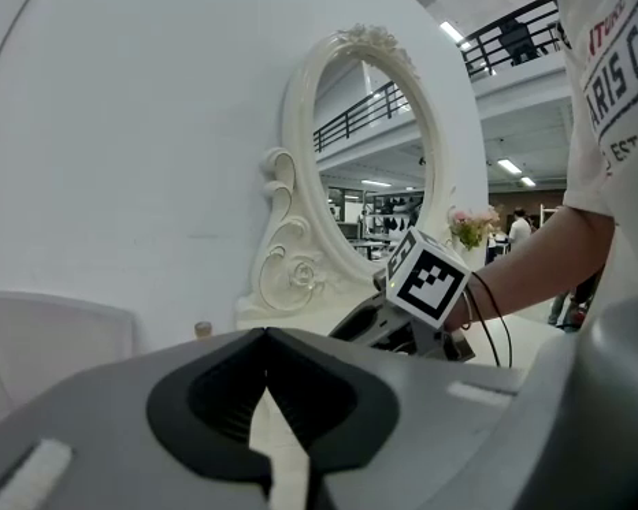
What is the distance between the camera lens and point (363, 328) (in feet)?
0.928

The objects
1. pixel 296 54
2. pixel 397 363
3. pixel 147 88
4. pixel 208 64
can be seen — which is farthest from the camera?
pixel 296 54

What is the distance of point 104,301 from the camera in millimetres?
262

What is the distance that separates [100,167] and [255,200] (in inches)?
12.36

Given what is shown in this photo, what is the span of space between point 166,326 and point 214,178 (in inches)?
12.26

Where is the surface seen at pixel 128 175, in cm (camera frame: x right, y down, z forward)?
(-33.8, -14.0, 25.3)

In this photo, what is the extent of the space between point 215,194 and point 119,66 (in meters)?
0.360

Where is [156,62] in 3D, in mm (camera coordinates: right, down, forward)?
(-302, -390, 223)

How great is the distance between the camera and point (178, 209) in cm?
31.4

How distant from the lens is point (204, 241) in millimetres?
347

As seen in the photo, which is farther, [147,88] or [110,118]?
[147,88]

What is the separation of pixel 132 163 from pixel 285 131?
30.5 centimetres

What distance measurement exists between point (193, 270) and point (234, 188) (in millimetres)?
179

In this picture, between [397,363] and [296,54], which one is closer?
[397,363]

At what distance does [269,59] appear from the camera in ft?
1.099

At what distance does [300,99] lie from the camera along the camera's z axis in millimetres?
341

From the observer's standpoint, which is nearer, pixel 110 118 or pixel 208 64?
pixel 110 118

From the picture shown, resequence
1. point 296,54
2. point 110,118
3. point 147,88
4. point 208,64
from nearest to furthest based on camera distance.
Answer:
point 110,118 < point 147,88 < point 208,64 < point 296,54

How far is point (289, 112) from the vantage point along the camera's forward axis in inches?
13.76

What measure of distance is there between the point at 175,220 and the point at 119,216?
0.110 meters

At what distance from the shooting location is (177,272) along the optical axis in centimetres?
33.0

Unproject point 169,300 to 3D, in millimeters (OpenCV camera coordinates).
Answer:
(-280, 96, 328)

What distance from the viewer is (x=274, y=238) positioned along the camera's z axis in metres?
0.374
